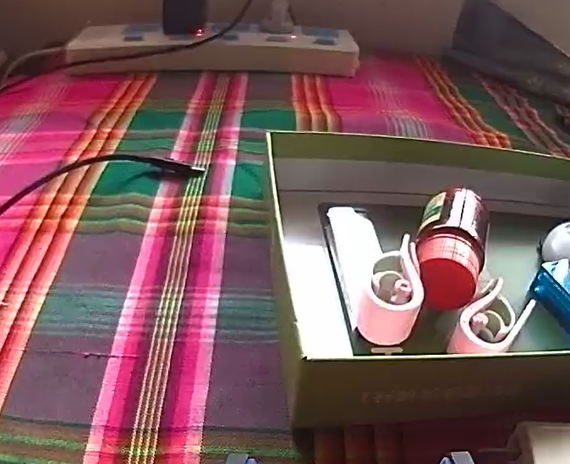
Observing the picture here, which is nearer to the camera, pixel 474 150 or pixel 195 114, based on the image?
pixel 474 150

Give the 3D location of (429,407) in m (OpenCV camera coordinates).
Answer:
(0.047, 0.057, 0.159)

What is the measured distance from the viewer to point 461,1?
50.3 cm

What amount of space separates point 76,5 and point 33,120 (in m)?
0.23

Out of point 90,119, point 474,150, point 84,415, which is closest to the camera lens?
point 84,415

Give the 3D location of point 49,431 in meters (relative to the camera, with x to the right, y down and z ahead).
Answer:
(-0.081, 0.063, 0.154)

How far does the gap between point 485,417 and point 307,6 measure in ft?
1.51

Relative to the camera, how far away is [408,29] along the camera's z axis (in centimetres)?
52.5

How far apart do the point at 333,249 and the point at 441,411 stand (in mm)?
92

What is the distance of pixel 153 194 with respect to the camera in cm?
26.7

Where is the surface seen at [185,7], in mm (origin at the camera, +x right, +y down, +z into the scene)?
(-89, -198, 422)

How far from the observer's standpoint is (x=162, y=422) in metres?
0.16

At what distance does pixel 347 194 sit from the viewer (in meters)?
0.28

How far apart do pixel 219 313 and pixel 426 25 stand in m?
0.45

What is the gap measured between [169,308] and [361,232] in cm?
9.1

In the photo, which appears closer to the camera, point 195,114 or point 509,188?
point 509,188

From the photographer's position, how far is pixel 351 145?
263mm

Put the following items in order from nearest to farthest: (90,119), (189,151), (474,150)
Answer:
(474,150) < (189,151) < (90,119)

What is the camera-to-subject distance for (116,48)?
0.41m

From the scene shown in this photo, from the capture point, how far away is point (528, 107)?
1.505ft

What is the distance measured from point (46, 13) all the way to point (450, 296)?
517 millimetres

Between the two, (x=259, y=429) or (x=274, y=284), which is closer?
(x=259, y=429)

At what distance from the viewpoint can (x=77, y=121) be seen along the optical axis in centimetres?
33.9
